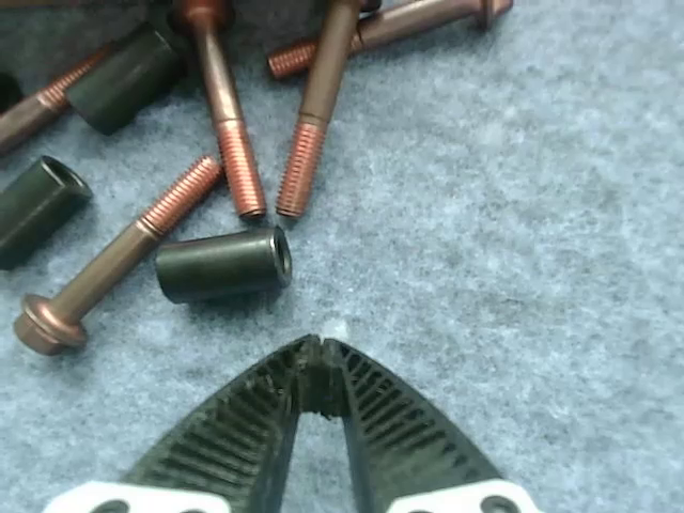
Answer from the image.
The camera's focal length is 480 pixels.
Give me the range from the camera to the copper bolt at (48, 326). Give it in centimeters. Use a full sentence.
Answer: Seen from the camera, the copper bolt at (48, 326) lies at a depth of 13.7 centimeters.
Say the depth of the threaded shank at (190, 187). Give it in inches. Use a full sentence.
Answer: The threaded shank at (190, 187) has a depth from the camera of 5.7 inches.
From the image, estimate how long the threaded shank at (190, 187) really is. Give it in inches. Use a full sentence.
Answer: The overall length of the threaded shank at (190, 187) works out to 1.1 inches.
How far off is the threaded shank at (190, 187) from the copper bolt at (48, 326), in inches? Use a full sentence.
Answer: The actual distance between the copper bolt at (48, 326) and the threaded shank at (190, 187) is close to 2.2 inches.
